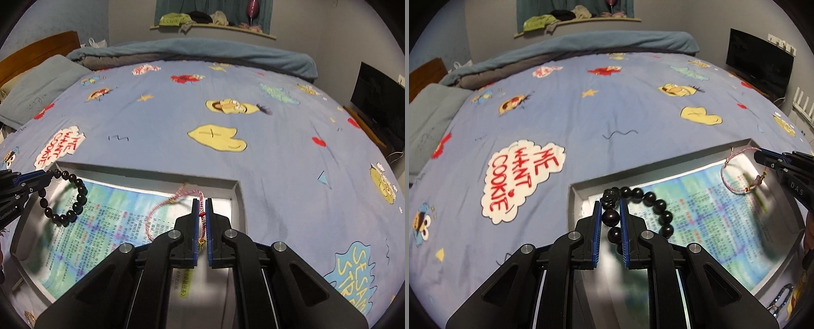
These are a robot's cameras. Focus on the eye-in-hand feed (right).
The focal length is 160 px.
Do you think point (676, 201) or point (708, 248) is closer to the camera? point (708, 248)
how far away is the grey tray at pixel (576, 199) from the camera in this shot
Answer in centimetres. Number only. 16.2
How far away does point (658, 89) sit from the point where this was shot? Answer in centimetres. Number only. 36.9
